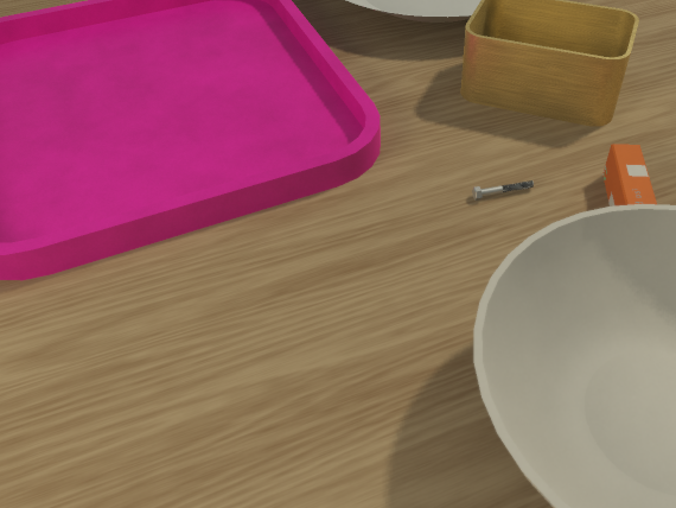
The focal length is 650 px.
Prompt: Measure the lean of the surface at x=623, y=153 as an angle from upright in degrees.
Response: Roughly 90 degrees

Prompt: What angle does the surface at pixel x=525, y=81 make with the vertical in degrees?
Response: Roughly 0 degrees

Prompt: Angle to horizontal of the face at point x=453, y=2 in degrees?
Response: Roughly 0 degrees

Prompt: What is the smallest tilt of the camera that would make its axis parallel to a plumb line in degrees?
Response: Roughly 44 degrees

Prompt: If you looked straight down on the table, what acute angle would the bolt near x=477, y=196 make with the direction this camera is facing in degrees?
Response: Roughly 84 degrees

